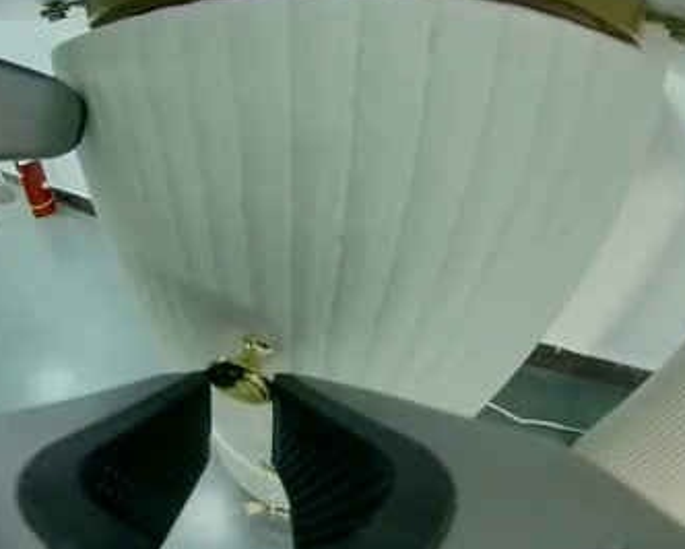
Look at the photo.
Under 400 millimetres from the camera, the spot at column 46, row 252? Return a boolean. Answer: False
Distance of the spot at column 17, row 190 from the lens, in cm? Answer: ~117.5 centimetres.
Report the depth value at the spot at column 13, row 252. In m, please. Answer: ~0.842 metres.
